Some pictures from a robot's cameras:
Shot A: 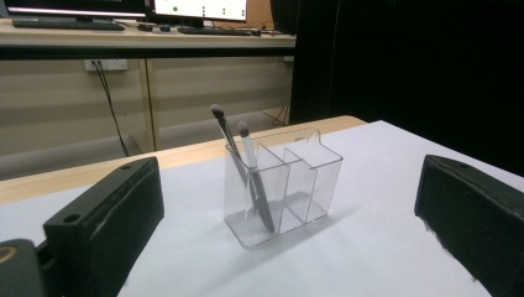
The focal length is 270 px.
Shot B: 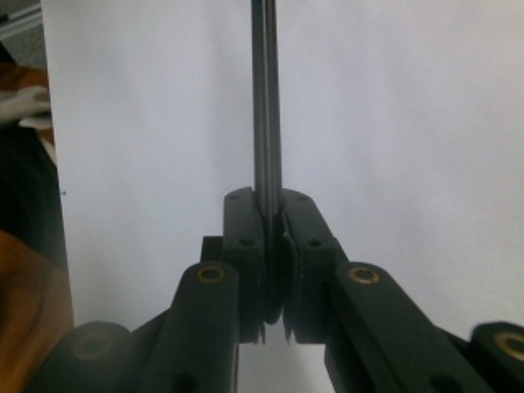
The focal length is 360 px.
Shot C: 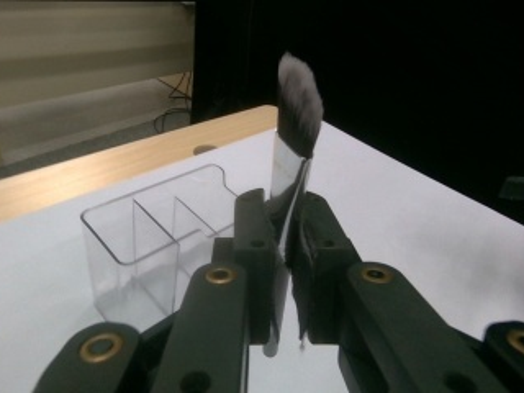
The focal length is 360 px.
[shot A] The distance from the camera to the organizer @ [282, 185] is 271 mm.
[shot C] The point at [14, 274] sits 303 mm from the camera.
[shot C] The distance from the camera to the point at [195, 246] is 261 mm.
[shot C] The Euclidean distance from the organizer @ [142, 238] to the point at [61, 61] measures 1397 mm.
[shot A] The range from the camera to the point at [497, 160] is 915 mm.
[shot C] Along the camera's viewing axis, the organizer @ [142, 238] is 274 mm out.
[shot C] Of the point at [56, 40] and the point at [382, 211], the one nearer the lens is the point at [382, 211].
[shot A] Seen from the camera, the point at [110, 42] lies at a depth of 962 mm.
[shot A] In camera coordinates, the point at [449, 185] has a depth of 79 mm.
